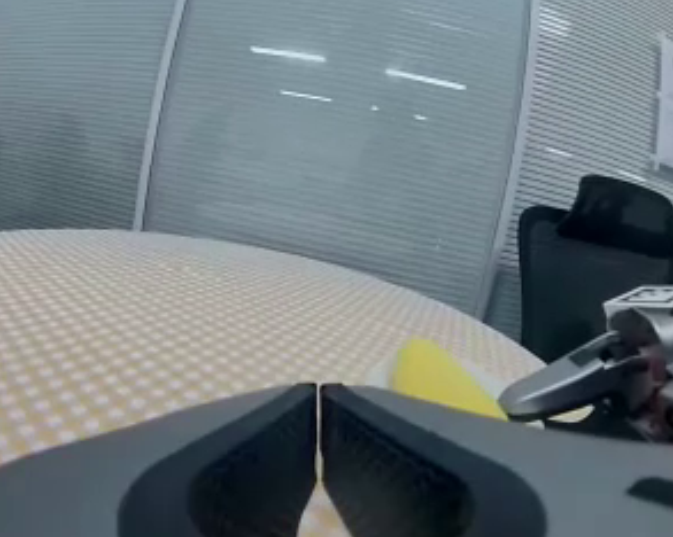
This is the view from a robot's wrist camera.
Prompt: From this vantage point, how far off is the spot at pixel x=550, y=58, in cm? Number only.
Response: 81.6

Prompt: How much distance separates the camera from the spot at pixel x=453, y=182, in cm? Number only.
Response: 90.8

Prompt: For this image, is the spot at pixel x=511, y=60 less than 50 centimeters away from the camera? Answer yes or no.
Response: no

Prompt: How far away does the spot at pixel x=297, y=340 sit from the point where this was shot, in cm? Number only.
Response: 40.7

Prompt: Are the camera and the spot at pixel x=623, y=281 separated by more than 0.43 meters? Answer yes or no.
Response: yes

